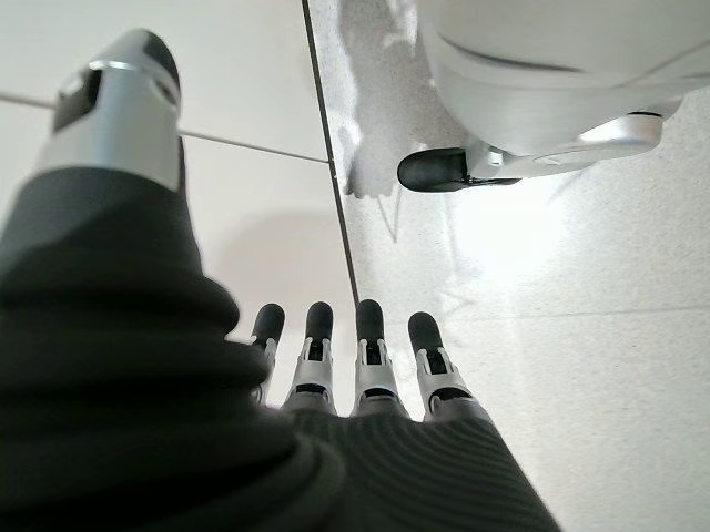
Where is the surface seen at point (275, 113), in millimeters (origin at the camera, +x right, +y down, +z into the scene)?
(-61, -145, 385)

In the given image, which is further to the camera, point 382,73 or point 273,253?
point 382,73

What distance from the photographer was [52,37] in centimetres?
16.4

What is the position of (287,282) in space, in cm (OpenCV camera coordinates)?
(-4.6, 3.8, 36.8)

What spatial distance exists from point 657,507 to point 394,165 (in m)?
0.660

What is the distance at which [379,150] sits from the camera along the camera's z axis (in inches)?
22.44

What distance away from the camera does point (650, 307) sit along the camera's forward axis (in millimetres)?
517

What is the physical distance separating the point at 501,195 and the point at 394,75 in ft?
0.819

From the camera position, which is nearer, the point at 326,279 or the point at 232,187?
the point at 232,187

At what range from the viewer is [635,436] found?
1.775 ft

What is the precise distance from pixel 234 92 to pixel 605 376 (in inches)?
25.28

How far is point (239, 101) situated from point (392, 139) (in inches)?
12.23

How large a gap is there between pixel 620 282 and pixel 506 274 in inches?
5.87

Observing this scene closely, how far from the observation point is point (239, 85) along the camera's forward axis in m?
0.318

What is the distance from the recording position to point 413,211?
1.891 ft

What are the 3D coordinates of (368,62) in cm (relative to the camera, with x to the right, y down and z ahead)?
(5.9, -28.7, 55.3)

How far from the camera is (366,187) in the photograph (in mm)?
585

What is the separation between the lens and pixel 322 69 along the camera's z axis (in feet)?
1.860

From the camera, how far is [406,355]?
606mm

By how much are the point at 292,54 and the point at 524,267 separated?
45.7cm

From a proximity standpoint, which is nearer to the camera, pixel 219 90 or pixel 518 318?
pixel 219 90
